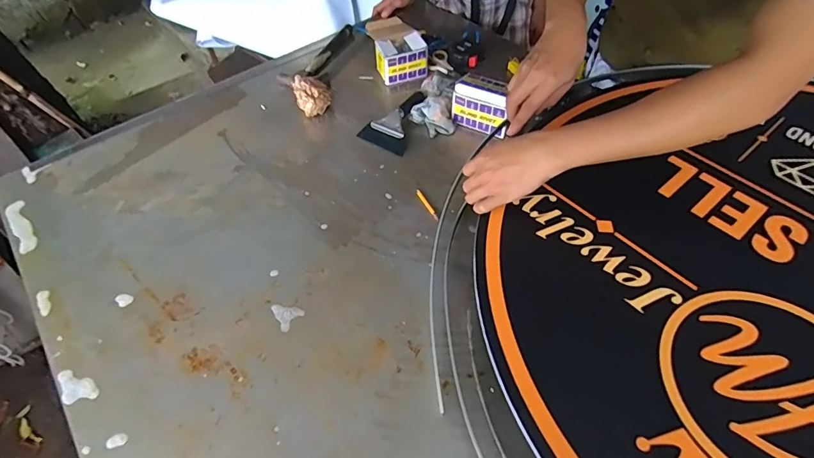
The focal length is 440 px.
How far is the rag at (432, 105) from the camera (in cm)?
101.5
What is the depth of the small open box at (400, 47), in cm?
112.6
